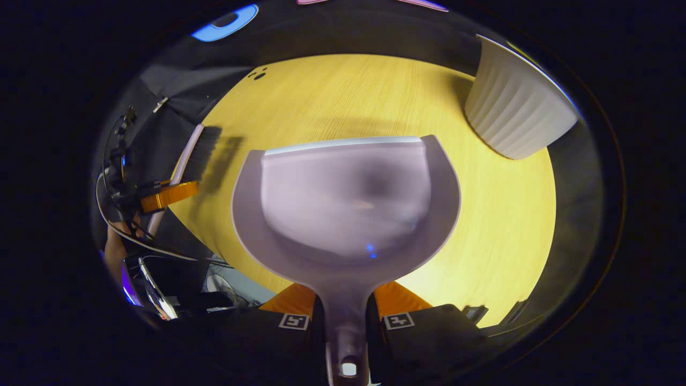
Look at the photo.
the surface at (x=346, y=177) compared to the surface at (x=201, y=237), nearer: the surface at (x=346, y=177)
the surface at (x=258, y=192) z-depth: 172 mm
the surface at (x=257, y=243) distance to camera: 134 mm
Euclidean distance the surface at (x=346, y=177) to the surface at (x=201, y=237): 327 mm
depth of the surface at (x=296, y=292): 99 mm
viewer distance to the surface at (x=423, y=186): 160 mm
